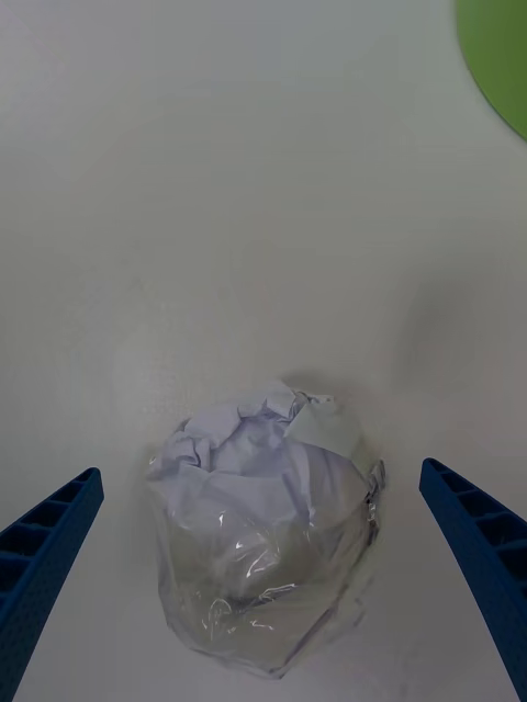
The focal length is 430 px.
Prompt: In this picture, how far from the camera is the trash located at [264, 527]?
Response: 9.9 cm

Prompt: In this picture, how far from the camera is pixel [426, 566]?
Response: 16.5 cm

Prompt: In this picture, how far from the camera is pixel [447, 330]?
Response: 17.0 cm

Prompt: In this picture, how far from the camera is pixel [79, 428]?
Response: 17.1 cm

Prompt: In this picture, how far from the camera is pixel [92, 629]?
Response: 16.6 cm

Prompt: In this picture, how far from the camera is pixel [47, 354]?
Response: 17.2 cm

